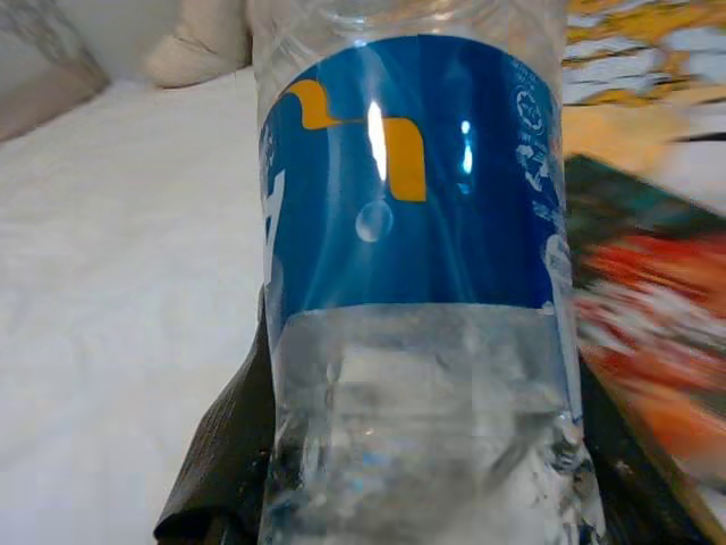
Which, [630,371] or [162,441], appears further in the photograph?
[162,441]

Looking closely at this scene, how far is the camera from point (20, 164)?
824 mm

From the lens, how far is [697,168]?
10.11 inches

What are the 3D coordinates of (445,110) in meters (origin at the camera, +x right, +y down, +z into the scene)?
(0.011, -0.022, 0.064)

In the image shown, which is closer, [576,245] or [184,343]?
[576,245]

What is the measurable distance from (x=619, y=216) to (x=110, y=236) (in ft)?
1.538

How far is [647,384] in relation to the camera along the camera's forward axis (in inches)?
7.24

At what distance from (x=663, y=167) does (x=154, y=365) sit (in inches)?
13.43

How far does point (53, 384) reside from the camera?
12.29 inches

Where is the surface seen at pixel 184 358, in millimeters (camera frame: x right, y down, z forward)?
(-117, 59, 304)

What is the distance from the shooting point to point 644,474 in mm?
61

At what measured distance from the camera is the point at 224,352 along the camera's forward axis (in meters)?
0.300

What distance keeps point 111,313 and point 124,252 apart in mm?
105

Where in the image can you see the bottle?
(420, 285)

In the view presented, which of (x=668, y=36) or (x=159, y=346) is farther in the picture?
(x=668, y=36)

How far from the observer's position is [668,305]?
20.5 cm

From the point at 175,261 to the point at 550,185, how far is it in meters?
0.394

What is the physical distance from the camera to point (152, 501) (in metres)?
0.230
